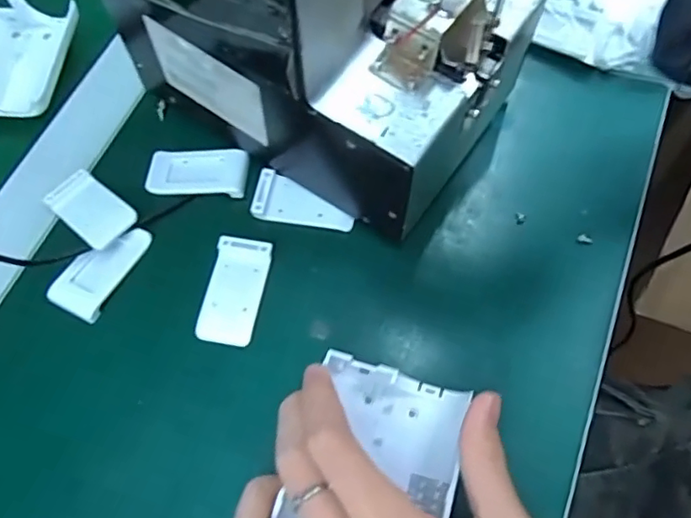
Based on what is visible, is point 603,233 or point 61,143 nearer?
point 603,233

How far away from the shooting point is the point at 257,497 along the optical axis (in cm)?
24.2

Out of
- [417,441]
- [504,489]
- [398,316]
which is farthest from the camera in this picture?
[398,316]

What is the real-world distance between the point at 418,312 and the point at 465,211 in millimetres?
63

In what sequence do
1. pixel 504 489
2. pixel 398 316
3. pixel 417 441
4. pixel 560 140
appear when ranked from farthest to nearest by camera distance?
pixel 560 140 > pixel 398 316 > pixel 417 441 > pixel 504 489

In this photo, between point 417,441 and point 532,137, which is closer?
point 417,441

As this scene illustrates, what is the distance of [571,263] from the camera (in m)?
0.314

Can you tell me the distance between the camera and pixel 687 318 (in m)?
0.401

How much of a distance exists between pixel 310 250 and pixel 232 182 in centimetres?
5.8

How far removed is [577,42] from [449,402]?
0.762 ft

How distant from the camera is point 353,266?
0.315m

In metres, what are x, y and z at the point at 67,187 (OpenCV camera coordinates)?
(-0.156, -0.040, 0.331)

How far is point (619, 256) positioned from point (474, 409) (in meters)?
0.127

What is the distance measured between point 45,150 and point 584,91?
323 mm

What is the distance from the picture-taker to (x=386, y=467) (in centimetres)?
26.0

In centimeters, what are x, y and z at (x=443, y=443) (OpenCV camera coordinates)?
(4.4, 8.3, 26.5)

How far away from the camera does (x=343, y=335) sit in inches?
11.73

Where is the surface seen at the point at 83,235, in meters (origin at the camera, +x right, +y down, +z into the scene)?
(-0.137, -0.012, 0.309)

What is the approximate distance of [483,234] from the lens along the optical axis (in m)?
0.321

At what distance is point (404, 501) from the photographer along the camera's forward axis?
0.214 meters

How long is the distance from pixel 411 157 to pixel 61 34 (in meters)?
0.268

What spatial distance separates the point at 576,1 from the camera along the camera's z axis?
36.1 centimetres

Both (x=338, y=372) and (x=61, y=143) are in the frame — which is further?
(x=61, y=143)
